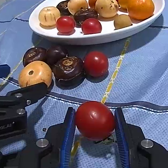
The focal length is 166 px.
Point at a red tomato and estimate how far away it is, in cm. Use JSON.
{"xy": [95, 64], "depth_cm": 18.7}
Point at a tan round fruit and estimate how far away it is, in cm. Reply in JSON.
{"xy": [35, 74], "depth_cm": 18.5}
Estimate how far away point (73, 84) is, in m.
0.197
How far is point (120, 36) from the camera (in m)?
0.214
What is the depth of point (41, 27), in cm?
28.8
